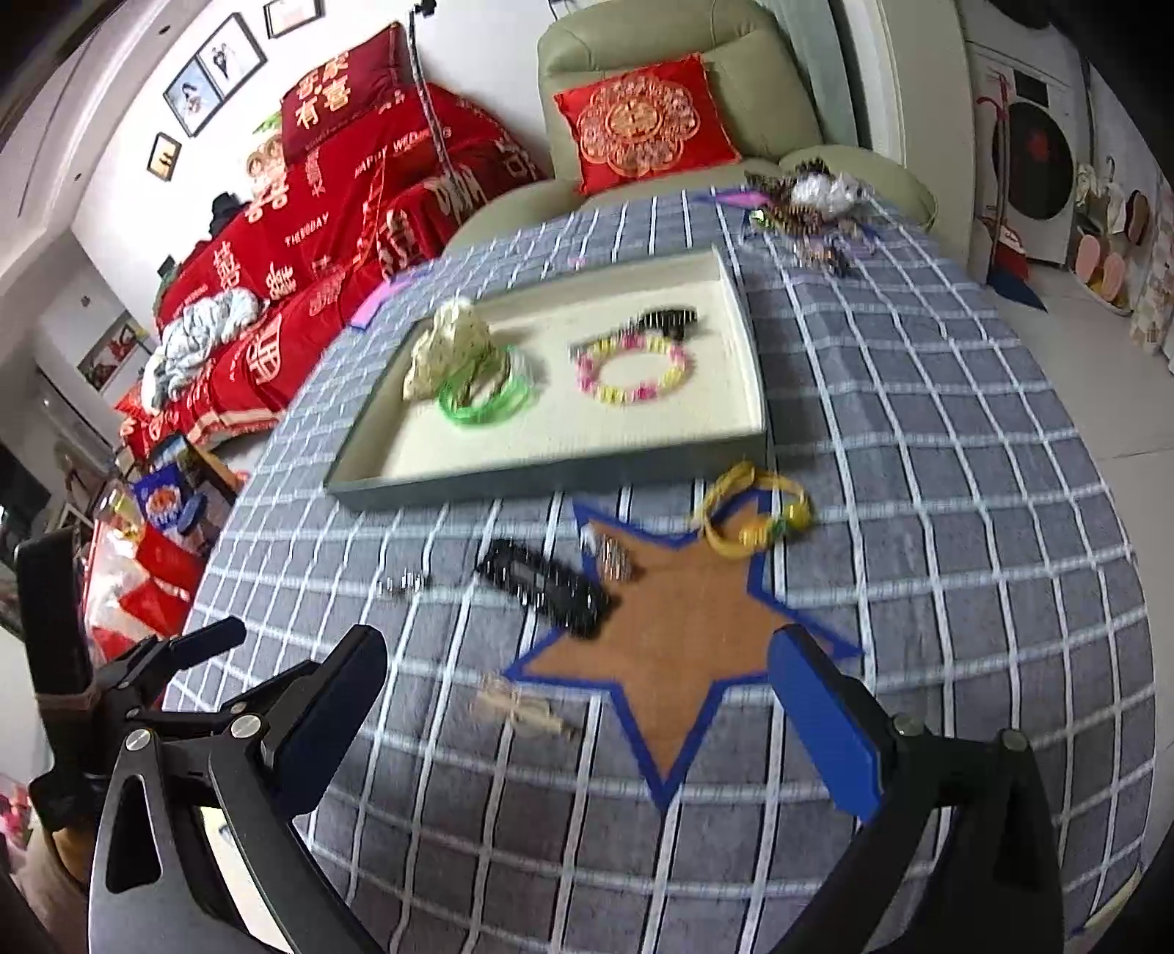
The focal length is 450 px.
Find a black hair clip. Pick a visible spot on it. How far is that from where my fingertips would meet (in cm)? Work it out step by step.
Where the fingertips would meet: at (578, 625), depth ≈ 12.9 cm
Black hair clip: at (547, 580), depth ≈ 22.2 cm
Ahead = object depth − fingertip depth = 22.2 − 12.9 = 9.3 cm
Right of the fingertips ≈ -1.5 cm
Down from the fingertips ≈ 0.3 cm
Total distance = √(ahead² + right² + down²) = √(9.3² + (-1.5)² + 0.3²) = 9.4 cm
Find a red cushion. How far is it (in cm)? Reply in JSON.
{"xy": [646, 132], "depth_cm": 79.8}
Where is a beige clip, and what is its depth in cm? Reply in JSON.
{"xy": [524, 707], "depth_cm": 19.2}
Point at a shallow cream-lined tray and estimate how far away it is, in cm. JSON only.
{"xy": [544, 481], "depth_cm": 24.5}
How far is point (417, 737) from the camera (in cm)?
19.8
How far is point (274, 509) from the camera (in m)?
0.369
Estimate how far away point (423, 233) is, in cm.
91.2
